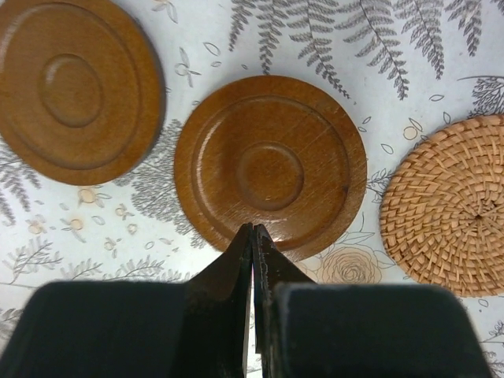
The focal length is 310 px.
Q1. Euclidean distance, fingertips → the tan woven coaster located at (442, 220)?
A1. 10.9 cm

